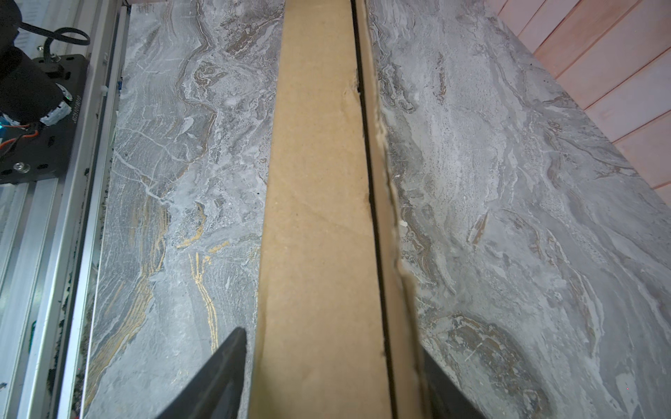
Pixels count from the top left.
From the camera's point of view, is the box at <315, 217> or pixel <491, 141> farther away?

pixel <491, 141>

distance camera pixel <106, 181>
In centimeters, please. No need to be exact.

31 cm

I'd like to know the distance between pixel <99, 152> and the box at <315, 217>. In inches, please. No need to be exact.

15 in

